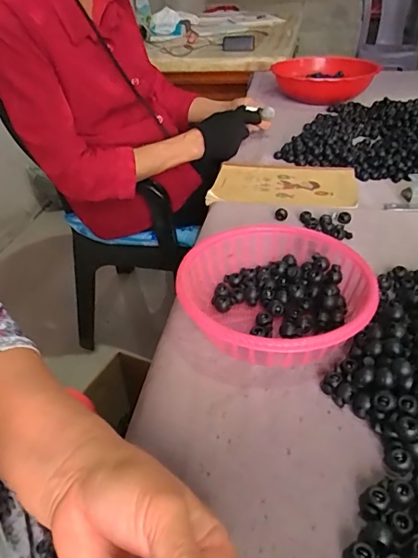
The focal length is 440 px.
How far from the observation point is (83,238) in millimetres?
966

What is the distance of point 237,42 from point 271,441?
1923mm

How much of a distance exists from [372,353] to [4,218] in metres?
1.660

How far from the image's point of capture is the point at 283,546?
261 millimetres

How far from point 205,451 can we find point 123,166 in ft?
1.817

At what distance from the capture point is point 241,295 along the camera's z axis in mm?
427

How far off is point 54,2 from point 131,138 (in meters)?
0.245

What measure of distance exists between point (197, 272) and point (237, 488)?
207 mm

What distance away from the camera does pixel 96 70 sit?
2.469ft

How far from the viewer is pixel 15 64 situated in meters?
0.652

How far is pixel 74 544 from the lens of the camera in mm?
220

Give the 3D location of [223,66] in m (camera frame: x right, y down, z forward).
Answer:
(0.061, -0.873, 1.797)

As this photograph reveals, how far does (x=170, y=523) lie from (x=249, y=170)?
1.967 ft

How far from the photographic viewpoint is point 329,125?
0.877 m

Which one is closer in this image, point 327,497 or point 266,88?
point 327,497

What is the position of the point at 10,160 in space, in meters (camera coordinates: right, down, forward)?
(-0.734, -0.439, 1.589)

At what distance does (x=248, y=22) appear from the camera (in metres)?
2.436

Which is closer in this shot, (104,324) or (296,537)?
(296,537)

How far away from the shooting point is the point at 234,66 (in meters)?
1.781

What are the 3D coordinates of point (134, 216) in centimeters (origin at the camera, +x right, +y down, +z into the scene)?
(-15.6, -13.0, 91.0)

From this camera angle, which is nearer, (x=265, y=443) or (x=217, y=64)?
(x=265, y=443)

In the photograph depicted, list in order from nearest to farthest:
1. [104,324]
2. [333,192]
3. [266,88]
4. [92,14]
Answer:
[333,192], [92,14], [266,88], [104,324]

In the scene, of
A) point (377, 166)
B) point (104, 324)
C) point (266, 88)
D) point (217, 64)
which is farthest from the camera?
point (217, 64)
